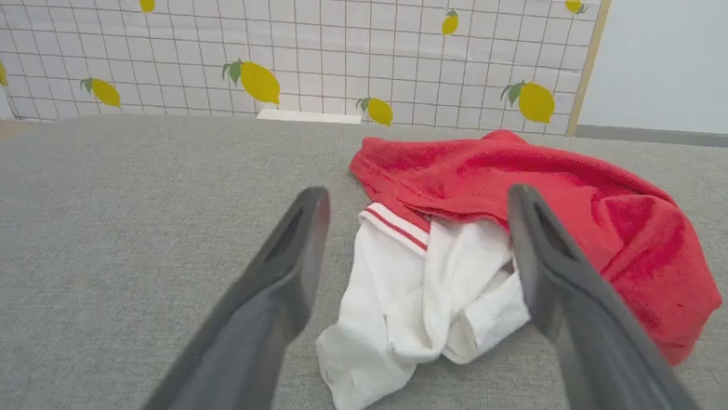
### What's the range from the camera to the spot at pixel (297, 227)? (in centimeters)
Approximately 9.5 cm

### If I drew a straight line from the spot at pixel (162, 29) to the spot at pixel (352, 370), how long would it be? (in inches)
Approximately 35.3 in

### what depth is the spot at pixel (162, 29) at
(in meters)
Approximately 0.894 m

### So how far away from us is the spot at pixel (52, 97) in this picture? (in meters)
Approximately 1.005 m

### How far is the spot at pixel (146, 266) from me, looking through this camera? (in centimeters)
Approximately 27.8 cm

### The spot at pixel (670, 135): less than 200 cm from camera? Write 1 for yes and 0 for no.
1

